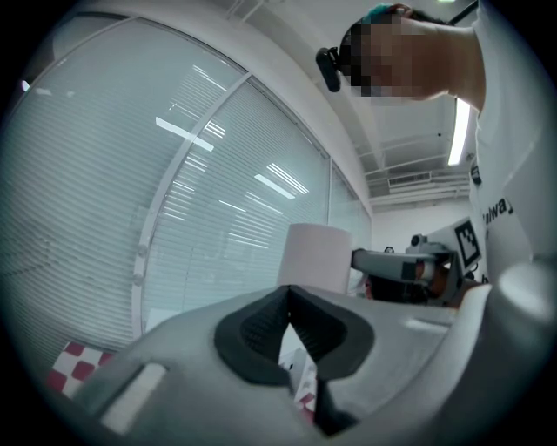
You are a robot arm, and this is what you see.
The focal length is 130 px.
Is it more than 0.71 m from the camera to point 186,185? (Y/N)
N.

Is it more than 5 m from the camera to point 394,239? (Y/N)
N.

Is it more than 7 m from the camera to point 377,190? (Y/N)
N.

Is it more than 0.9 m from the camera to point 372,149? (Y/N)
Y.

